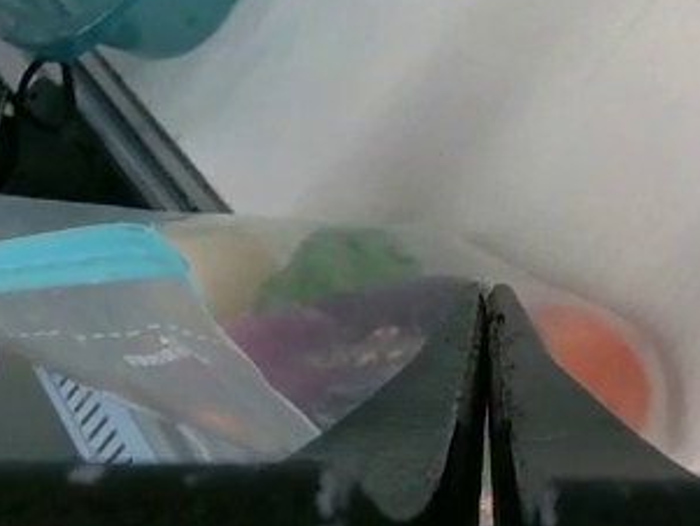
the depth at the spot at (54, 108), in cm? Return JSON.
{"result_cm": 56.0}

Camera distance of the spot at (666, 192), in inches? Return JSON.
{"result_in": 14.8}

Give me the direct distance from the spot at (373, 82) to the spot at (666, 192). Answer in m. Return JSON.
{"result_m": 0.154}

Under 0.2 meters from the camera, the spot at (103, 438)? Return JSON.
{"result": false}

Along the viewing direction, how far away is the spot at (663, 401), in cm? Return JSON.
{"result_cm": 36.6}

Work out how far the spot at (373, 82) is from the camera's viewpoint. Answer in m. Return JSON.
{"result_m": 0.442}

